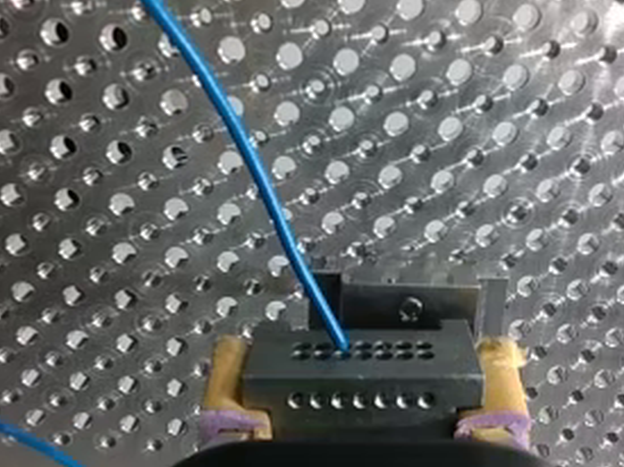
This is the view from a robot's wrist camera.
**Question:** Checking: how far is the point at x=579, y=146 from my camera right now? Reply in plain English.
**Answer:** Estimated at 0.251 meters.

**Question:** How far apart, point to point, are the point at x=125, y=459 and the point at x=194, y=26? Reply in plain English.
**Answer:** Looks like 0.188 meters.

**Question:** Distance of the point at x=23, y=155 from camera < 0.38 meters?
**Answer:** Yes

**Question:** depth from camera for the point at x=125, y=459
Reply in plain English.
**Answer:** Roughly 0.307 meters.

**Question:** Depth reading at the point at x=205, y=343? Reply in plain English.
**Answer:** 0.286 meters or so.

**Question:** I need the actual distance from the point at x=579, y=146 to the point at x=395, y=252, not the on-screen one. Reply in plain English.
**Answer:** Around 0.080 meters, point to point.

